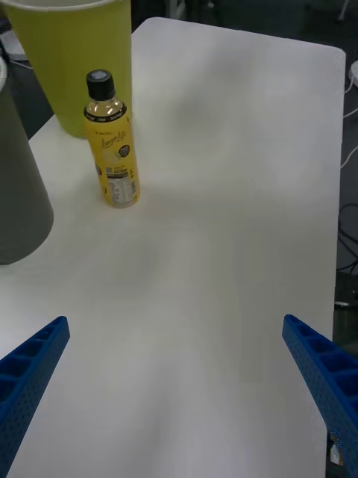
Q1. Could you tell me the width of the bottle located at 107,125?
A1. roughly 5.7 cm

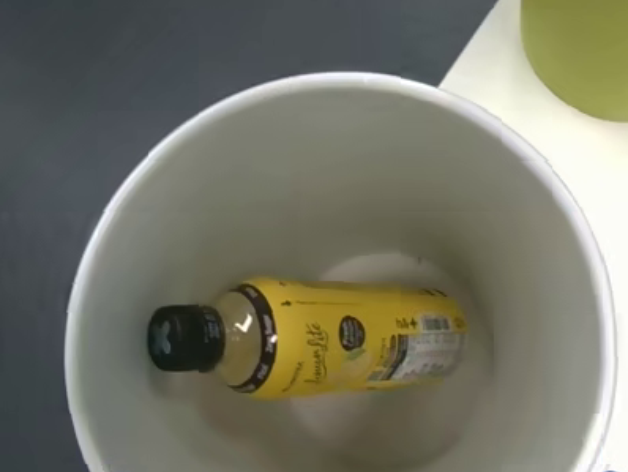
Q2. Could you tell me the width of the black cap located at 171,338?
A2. roughly 3.3 cm

